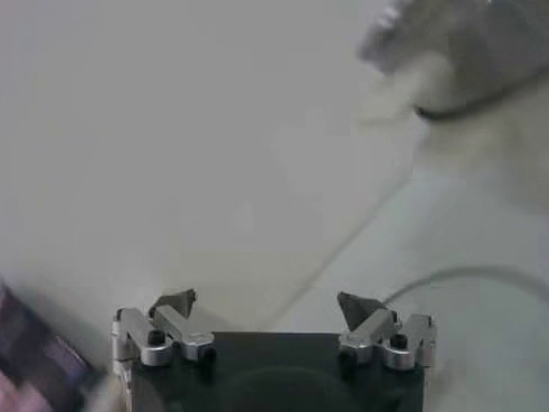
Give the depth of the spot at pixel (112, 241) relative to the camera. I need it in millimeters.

about 631 mm

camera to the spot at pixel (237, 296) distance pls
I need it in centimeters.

about 66.6 cm

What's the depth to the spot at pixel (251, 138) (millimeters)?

about 592 mm

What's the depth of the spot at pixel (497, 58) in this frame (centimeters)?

about 21.0 cm

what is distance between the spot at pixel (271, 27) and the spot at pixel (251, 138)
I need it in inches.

about 6.5 in

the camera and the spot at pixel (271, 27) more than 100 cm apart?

no

